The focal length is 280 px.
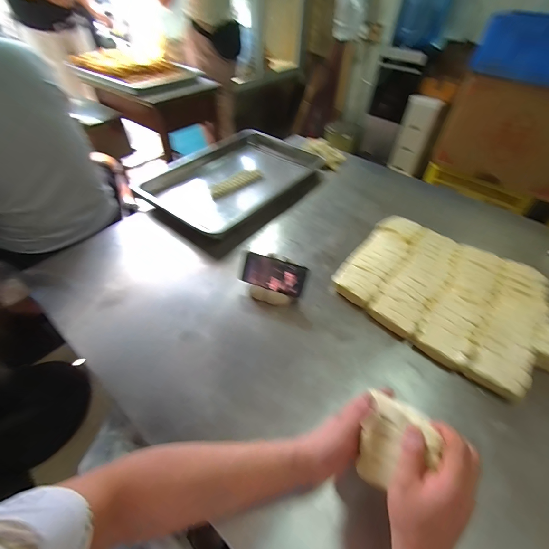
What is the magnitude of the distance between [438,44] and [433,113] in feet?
1.497

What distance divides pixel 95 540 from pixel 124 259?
91.6 centimetres

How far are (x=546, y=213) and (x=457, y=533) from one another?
6.699 ft

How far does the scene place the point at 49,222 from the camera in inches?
36.17

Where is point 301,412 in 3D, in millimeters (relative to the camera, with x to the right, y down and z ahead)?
(51, 258, 524)

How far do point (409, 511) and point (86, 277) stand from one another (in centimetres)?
116.7

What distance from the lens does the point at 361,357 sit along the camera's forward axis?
0.604 m

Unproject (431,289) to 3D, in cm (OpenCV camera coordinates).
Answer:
(37.2, 3.6, 66.6)

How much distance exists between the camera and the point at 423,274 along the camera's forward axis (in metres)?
0.697

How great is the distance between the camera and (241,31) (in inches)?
69.23

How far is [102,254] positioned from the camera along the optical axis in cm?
105.0

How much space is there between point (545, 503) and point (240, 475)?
478 millimetres

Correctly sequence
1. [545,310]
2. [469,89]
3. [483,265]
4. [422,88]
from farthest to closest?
[422,88]
[469,89]
[483,265]
[545,310]

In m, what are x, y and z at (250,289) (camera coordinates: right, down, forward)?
(-0.061, 0.039, 0.719)

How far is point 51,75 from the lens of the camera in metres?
0.909

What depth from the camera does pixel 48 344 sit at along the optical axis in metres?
1.329

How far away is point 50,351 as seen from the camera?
131.2 cm

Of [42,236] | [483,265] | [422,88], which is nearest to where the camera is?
[483,265]

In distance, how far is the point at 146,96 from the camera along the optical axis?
4.914ft

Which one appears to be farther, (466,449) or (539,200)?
(539,200)

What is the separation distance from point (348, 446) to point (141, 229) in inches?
36.26

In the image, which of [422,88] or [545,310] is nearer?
[545,310]

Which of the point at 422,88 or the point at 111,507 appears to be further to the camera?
the point at 422,88
